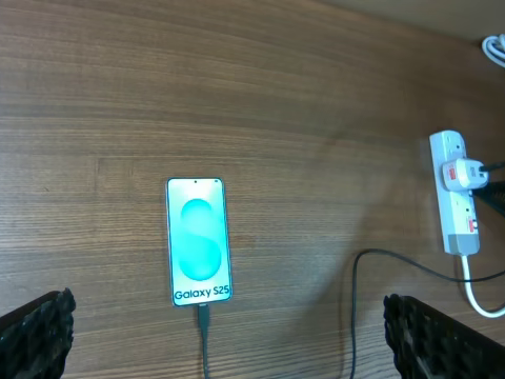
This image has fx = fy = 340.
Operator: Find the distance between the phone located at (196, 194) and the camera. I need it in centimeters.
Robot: 40.5 cm
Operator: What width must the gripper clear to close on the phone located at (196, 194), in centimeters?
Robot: 6.9 cm
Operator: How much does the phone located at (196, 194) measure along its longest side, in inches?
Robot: 5.7 in
